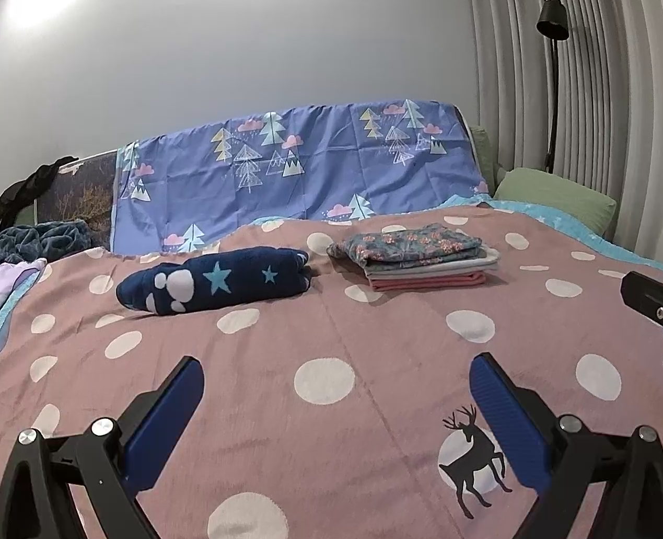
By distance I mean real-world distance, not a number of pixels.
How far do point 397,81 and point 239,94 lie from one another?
28.86 inches

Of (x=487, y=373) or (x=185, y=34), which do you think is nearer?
(x=487, y=373)

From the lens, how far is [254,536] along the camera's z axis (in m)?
0.182

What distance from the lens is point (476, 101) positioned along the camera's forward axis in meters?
1.447

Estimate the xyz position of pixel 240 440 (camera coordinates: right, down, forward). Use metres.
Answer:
(-0.090, 0.166, 0.274)

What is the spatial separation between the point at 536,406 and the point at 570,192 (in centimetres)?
116.4

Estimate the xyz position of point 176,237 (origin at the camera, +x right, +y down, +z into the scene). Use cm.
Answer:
(-53.9, -11.1, 102.7)

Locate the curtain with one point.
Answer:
(636, 83)

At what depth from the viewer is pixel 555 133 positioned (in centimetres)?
104.8

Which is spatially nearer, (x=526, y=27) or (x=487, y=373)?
(x=487, y=373)

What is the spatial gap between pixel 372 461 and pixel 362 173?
1.088 meters

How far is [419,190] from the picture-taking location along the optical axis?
3.863 feet

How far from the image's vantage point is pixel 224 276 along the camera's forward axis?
53.6 cm

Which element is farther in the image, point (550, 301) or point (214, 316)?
point (214, 316)

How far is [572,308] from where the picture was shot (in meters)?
0.374

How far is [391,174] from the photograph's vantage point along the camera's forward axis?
1.193m

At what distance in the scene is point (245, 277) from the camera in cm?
53.3

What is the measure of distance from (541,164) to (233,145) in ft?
4.391
